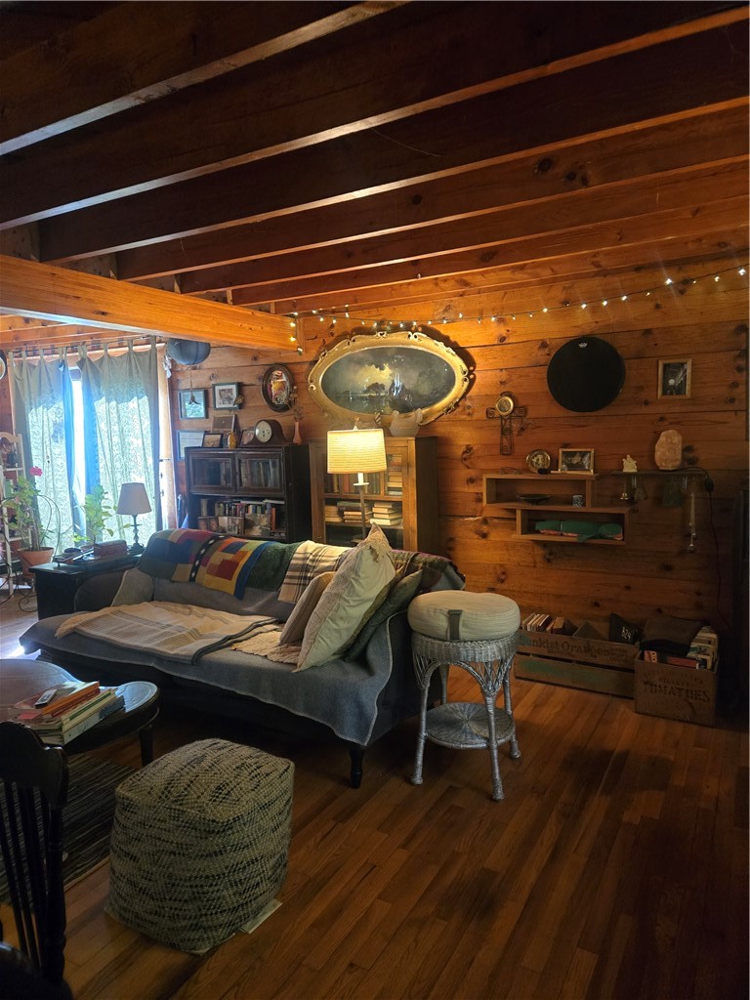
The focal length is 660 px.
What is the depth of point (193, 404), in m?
5.013
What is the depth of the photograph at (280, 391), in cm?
484.6
